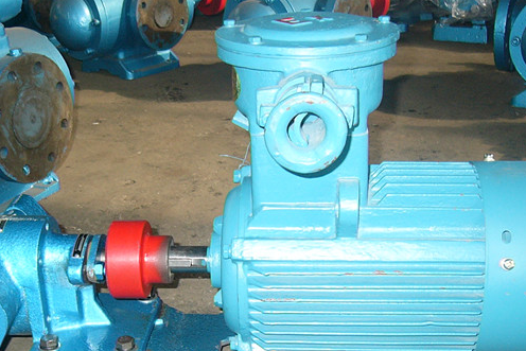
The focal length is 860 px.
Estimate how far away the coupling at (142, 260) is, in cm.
90.2
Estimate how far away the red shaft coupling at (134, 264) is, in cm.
89.5
